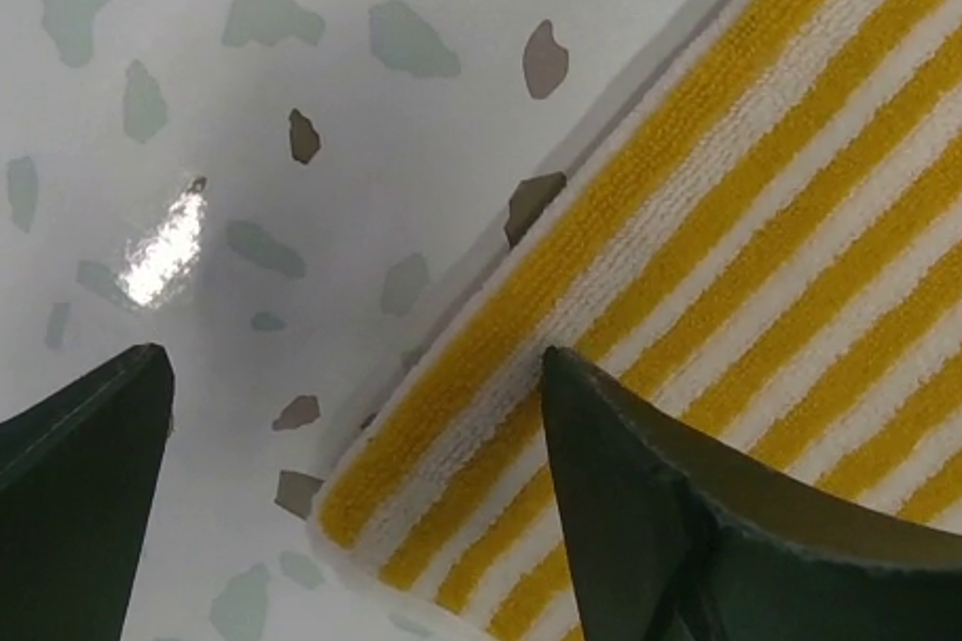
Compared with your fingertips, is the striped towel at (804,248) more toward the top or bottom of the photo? top
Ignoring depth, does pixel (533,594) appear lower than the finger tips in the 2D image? yes
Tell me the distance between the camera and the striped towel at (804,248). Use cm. 16.2 cm
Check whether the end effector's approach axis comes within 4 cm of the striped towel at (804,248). no
